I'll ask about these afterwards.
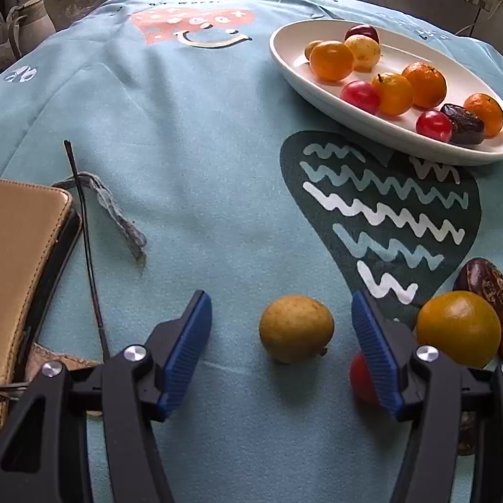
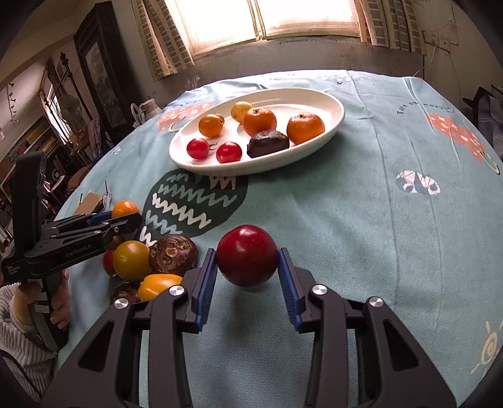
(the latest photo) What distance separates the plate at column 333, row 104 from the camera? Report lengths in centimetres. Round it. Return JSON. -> {"value_cm": 23}
